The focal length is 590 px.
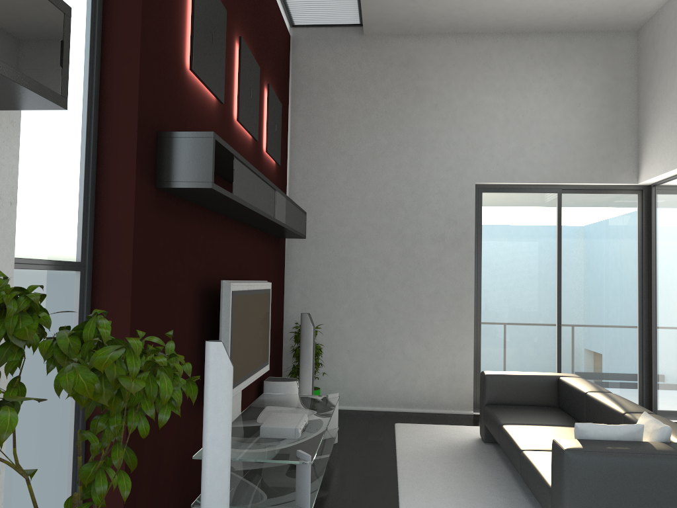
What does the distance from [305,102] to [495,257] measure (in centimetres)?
296

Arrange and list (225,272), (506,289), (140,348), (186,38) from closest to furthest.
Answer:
(140,348), (186,38), (225,272), (506,289)

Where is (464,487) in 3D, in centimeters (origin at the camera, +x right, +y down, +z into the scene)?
(93, 172, 433)

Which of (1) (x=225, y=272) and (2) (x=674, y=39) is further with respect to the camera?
(2) (x=674, y=39)

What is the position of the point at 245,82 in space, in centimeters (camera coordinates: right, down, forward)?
(-76, -140, 478)

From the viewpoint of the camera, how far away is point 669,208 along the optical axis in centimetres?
635

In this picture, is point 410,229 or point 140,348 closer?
point 140,348

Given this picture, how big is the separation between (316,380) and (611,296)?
142 inches

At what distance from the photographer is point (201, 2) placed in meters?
3.63

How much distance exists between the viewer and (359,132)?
7.07 meters

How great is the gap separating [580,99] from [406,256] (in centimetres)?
273

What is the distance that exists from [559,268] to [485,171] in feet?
4.71

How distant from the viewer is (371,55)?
7.10m

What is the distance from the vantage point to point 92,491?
3.99 ft

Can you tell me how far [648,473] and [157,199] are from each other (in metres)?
2.91

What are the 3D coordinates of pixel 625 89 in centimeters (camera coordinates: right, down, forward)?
(335, -192, 684)

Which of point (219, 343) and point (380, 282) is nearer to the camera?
point (219, 343)

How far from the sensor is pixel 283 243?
6973 mm

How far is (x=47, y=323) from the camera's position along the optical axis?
4.18 ft

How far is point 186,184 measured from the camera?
3.09 m

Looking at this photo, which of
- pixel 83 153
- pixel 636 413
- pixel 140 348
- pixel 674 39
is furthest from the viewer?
pixel 674 39

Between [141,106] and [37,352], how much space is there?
1.26 metres

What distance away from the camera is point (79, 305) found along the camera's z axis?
2.76 m
